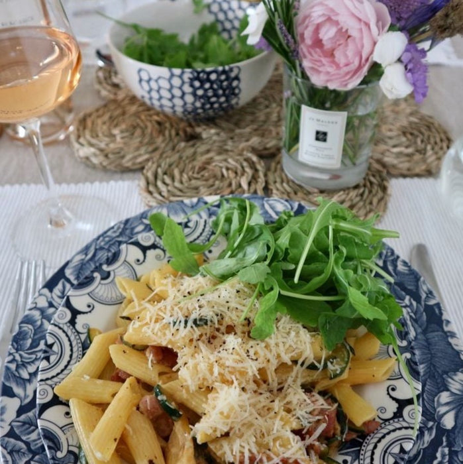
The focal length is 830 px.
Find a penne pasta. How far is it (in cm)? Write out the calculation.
Pixel: (114, 419)
Opposite edges: (96, 456), (136, 379)
Apparent size = sqrt((136 - 96)^2 + (456 - 379)^2) = 87 px
Real size: about 5.0 cm
Depth = focal length * real size / apparent size = 830 * 5.0 / 87 = 47.7 cm
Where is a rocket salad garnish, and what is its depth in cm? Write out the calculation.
Pixel: (300, 267)
Opposite edges: (151, 215), (401, 309)
Apparent size = sqrt((401 - 151)^2 + (309 - 215)^2) = 267 px
Real size: about 16.6 cm
Depth = focal length * real size / apparent size = 830 * 16.6 / 267 = 51.6 cm
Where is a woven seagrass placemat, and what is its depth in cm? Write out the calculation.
Pixel: (243, 148)
Opposite edges: (71, 140), (439, 158)
Apparent size = sqrt((439 - 71)^2 + (158 - 140)^2) = 368 px
Real size: about 32.3 cm
Depth = focal length * real size / apparent size = 830 * 32.3 / 368 = 72.9 cm
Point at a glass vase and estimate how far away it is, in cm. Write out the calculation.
Pixel: (327, 132)
Opposite edges: (327, 188), (328, 89)
Apparent size = sqrt((328 - 327)^2 + (188 - 89)^2) = 99 px
Real size: about 7.8 cm
Depth = focal length * real size / apparent size = 830 * 7.8 / 99 = 65.4 cm
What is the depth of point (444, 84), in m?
0.838
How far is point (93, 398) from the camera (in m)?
0.493
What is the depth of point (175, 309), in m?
0.499
